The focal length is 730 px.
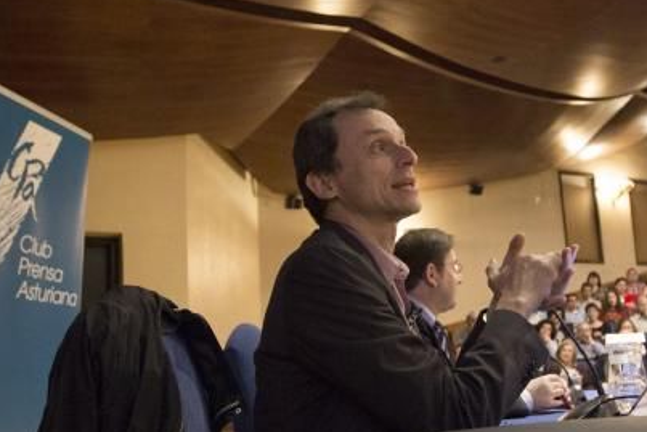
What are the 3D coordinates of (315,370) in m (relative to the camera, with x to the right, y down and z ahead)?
(-0.01, 0.21, 0.97)

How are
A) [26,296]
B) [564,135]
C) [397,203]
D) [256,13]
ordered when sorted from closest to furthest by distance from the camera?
[397,203] → [26,296] → [256,13] → [564,135]

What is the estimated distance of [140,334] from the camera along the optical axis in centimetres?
104

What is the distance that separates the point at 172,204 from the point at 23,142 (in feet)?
13.8

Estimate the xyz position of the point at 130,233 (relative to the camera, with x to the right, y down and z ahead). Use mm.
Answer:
(-1801, 182, 7109)

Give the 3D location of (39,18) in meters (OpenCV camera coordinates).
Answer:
(-1.79, -1.25, 4.91)

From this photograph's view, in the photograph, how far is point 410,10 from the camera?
5868mm

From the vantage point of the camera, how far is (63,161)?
318cm

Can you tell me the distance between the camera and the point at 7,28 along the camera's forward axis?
197 inches

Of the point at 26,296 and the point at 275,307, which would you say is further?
the point at 26,296

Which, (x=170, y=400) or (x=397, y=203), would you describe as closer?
(x=170, y=400)

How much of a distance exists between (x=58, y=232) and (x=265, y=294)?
7183 millimetres

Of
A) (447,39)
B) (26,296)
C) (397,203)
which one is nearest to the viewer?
(397,203)

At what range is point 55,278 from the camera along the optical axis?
310 centimetres

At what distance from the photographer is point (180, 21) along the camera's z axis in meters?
5.19

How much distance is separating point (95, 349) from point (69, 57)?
4852mm

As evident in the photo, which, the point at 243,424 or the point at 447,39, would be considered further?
the point at 447,39

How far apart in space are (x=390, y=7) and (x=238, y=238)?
3.93 m

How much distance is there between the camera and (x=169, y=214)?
7159 mm

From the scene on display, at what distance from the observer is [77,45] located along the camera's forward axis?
17.4 feet

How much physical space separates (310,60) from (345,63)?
1.53 feet

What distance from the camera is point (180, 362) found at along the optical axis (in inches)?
45.4

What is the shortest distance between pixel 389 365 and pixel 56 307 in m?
2.51
